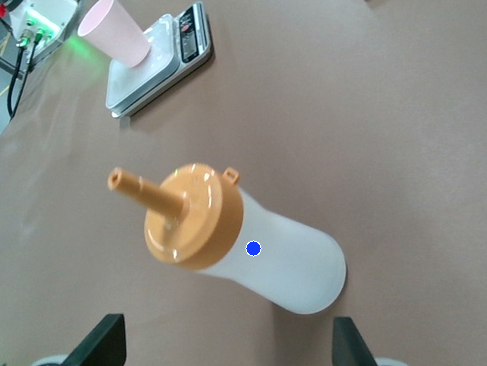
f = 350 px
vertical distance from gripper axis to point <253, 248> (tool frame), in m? 0.028 up
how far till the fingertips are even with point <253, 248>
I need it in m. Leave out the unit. 0.029
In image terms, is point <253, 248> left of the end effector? No.
